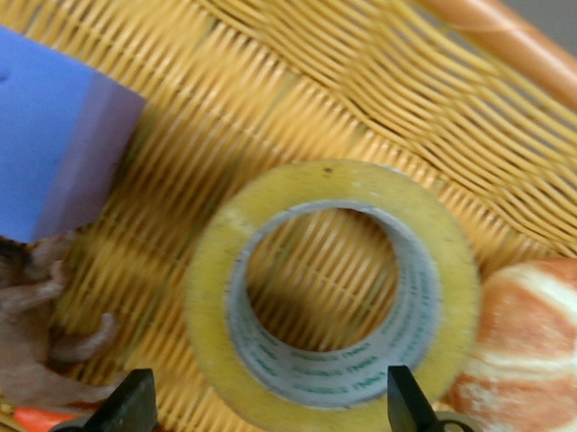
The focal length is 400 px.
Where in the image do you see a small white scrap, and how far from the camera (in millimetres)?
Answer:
not in view
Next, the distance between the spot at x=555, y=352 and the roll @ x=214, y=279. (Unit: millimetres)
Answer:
141
